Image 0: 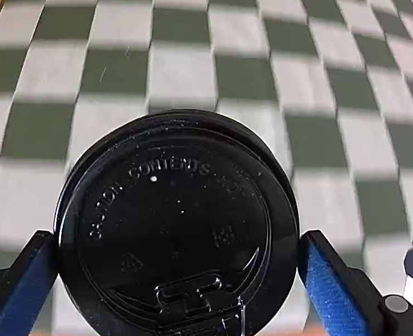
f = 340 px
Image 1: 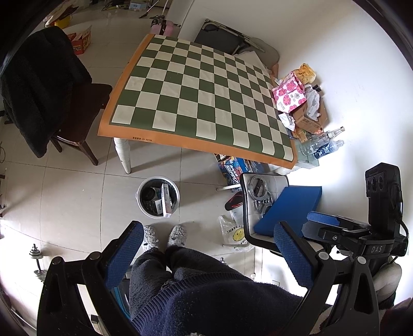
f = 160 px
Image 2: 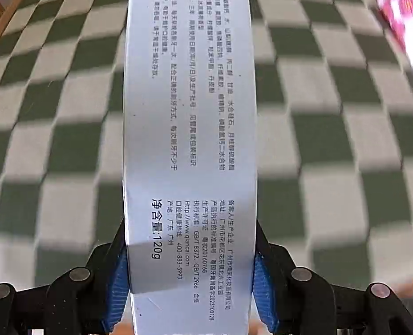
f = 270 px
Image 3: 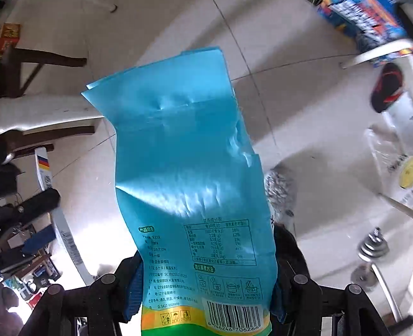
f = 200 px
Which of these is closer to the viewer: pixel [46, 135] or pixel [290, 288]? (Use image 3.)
pixel [290, 288]
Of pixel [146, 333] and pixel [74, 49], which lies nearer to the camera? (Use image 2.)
pixel [146, 333]
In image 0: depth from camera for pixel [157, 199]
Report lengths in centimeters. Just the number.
9.8
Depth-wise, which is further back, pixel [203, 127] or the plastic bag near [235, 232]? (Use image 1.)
plastic bag near [235, 232]
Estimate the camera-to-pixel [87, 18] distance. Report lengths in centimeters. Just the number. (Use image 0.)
38.1
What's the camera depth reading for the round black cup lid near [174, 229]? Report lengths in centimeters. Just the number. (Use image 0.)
9.9
